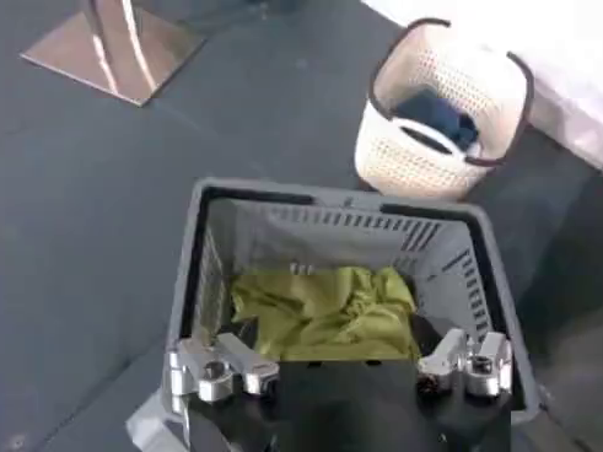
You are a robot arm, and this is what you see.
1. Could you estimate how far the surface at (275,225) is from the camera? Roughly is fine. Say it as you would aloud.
Six hundred fifty-nine millimetres.
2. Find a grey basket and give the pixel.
(203,265)
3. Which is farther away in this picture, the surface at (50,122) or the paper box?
Not in the image.
